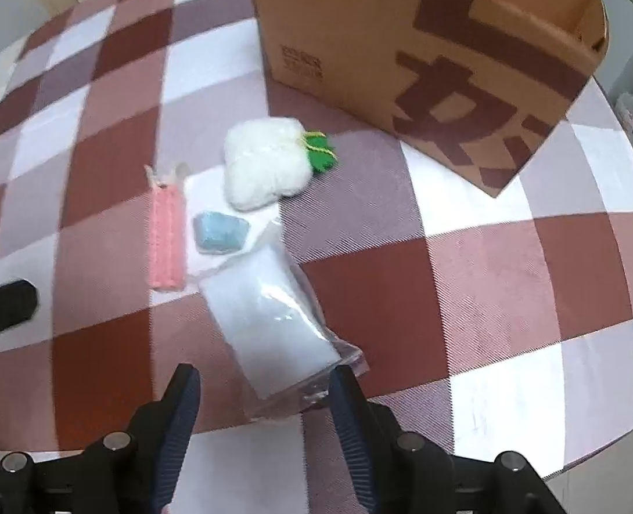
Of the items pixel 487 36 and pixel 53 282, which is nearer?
pixel 487 36

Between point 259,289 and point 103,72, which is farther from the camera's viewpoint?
point 103,72

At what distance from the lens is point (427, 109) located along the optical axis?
224 mm

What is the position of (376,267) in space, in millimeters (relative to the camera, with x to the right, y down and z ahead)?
(43, 7, 252)

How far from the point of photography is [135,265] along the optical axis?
258 mm

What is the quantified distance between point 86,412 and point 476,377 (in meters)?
0.30

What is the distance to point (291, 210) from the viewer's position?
10.51 inches

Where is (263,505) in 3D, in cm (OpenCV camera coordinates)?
(-3.1, 17.2, 20.2)

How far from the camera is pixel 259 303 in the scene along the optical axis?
0.22 m

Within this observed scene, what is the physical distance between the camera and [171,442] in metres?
0.08

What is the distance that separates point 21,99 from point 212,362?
476 millimetres

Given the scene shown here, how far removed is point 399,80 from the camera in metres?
0.21

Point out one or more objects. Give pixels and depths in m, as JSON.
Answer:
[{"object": "green tag", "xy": [321, 152], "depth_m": 0.260}, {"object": "pink pack", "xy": [168, 239], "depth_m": 0.241}, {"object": "brown cardboard box", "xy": [420, 33], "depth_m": 0.165}]

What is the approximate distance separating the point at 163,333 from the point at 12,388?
182 mm

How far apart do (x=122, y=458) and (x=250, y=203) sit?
0.21m

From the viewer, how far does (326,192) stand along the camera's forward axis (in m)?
0.27

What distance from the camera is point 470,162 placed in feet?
0.81

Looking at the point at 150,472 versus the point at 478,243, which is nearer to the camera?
the point at 150,472
